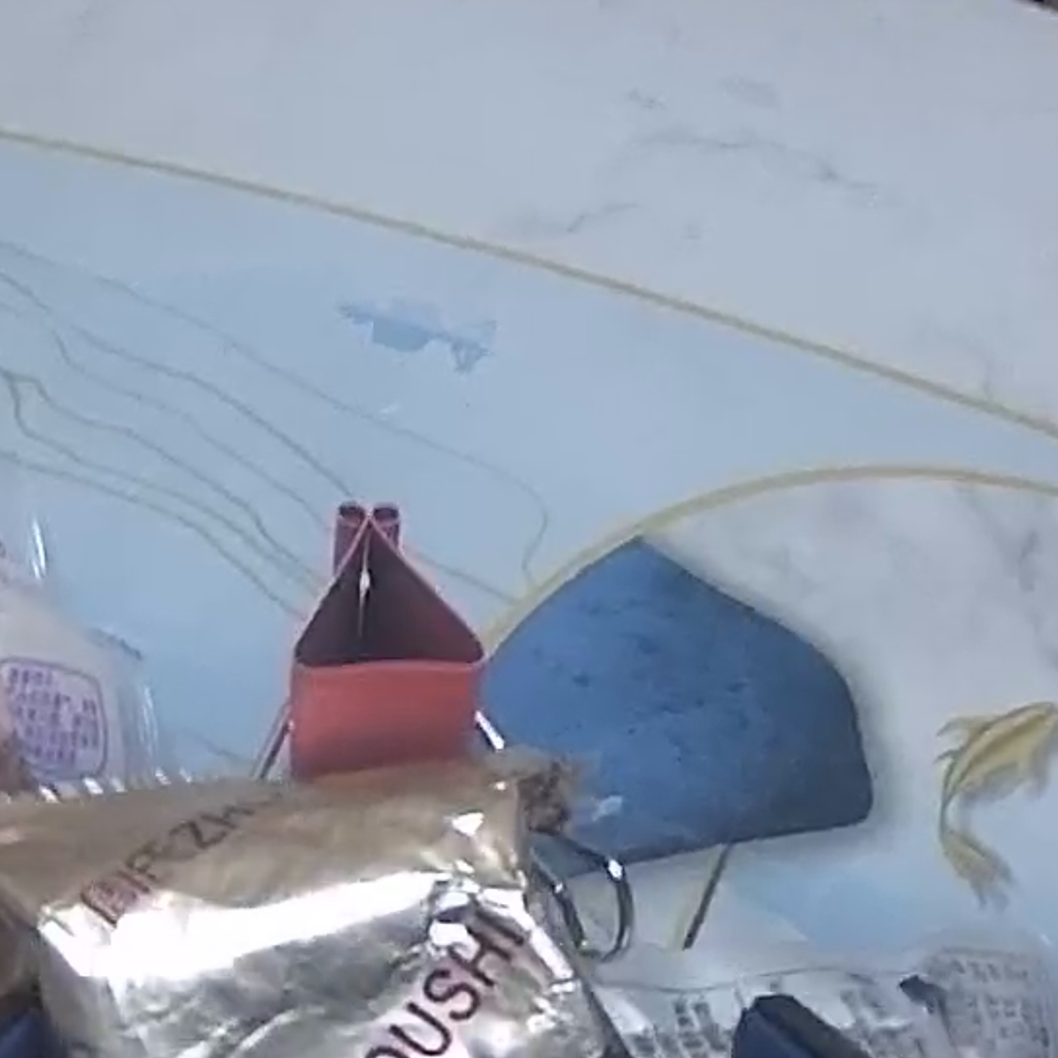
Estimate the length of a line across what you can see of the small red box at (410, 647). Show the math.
Real size ≈ 2.4 cm
Endpoints: (299, 639), (483, 653)
Apparent size = sqrt((483 - 299)^2 + (653 - 639)^2) = 185 px
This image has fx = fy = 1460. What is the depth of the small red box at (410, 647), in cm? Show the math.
Distance = focal length * real size / apparent size = 1460 * 2.4 / 185 = 18.9 cm
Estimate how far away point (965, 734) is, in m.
0.249
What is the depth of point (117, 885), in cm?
14.0
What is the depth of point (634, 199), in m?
0.359
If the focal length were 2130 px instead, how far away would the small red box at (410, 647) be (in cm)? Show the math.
Distance = focal length * real size / apparent size = 2130 * 2.4 / 185 = 27.6 cm
